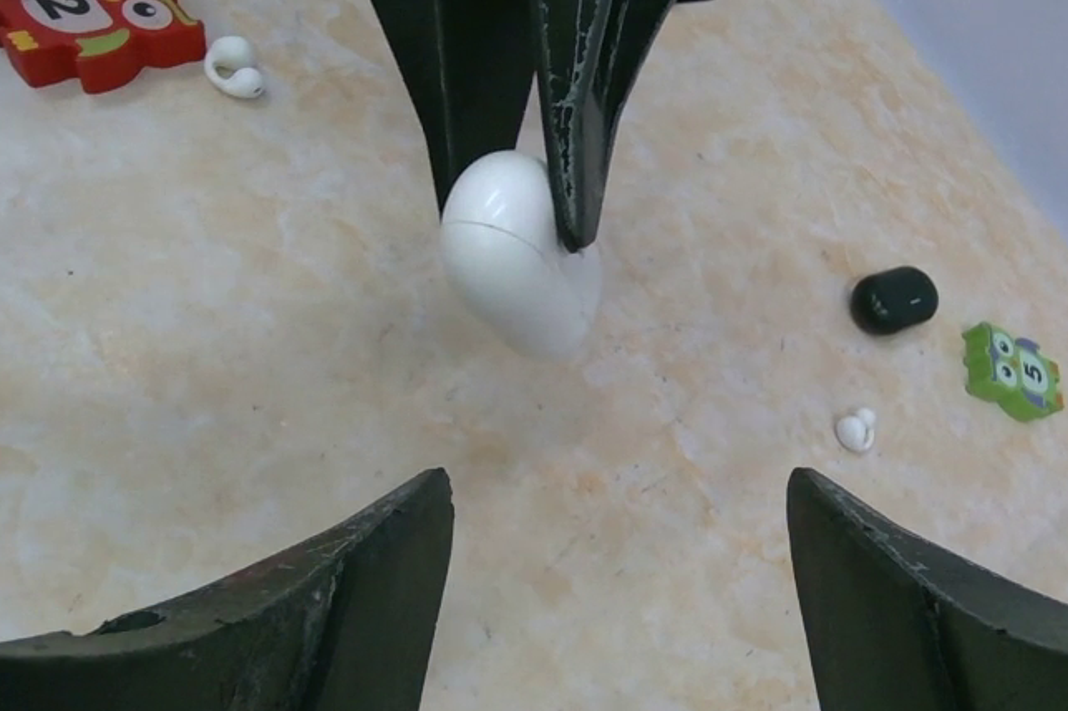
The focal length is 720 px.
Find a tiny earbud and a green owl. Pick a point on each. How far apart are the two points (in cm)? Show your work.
Tiny earbud: at (231, 57), depth ≈ 31.7 cm
Green owl: at (1012, 373), depth ≈ 46.2 cm
Gap across the image ≈ 44.6 cm
Depth gap = 46.2 − 31.7 = 14.5 cm
Straight-line distance = √(gap across the image² + depth gap²) = √(44.6² + 14.5²) = 46.9 cm
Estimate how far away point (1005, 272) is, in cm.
54.0
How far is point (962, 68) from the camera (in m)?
0.616
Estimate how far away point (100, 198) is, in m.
0.281
